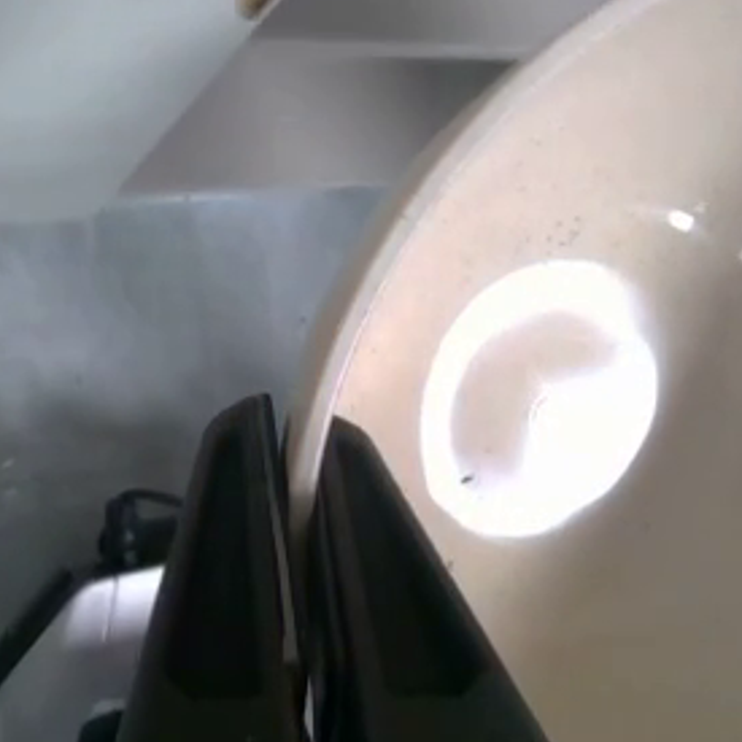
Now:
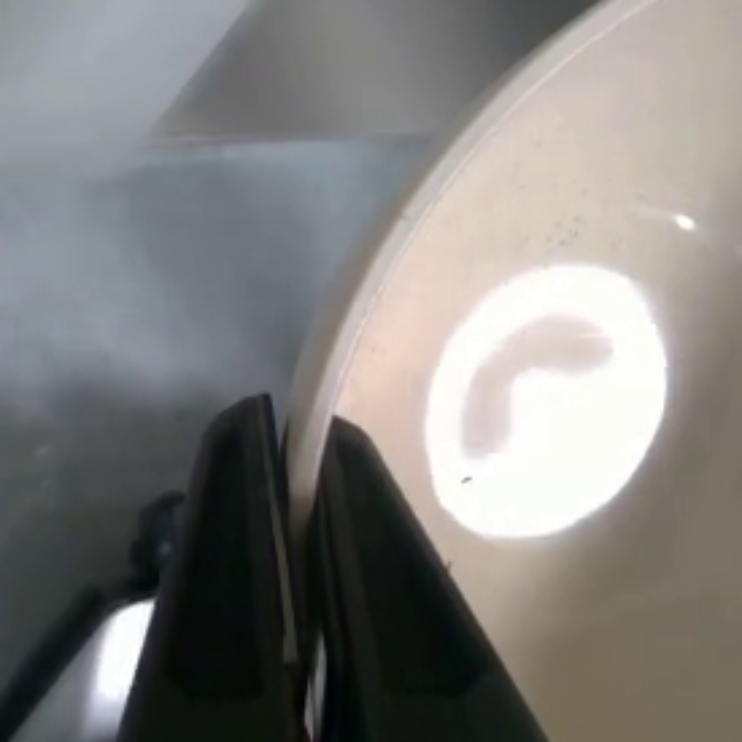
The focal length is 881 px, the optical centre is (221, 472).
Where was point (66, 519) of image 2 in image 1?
[39, 521]
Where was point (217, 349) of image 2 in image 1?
[178, 373]
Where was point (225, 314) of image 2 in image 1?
[186, 342]
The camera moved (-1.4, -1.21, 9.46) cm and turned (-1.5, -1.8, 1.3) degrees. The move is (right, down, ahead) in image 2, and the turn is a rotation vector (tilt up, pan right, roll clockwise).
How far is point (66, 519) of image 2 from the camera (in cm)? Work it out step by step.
Same point in image 1: (39, 521)
Lens distortion: small
Corrected for the turn = (39, 521) rotated by (1.5, 1.8, -1.3) degrees = (69, 501)
Parallax in y = 501 - 519 = -18 px
Pixels from centre = 501 - 472 = 29 px
Depth = (focal length * move down - pixels from centre * move ahead) / parallax = (881 * (-1.21) - 29 * 9.46) / (-18) = (-1066.01 - 274.34) / (-18) = -1340.35 / (-18) = 74.5 cm
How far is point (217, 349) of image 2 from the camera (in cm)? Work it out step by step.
Same point in image 1: (178, 373)
Lens distortion: small
Corrected for the turn = (178, 373) rotated by (1.5, 1.8, -1.3) degrees = (203, 350)
Parallax in x = 203 - 217 = -14 px
Pixels from centre = 203 - 221 = -18 px
Depth = (focal length * move right - pixels from centre * move ahead) / parallax = (881 * (-1.4) - (-18) * 9.46) / (-14) = (-1233.4 - (-170.28)) / (-14) = -1063.12 / (-14) = 75.9 cm
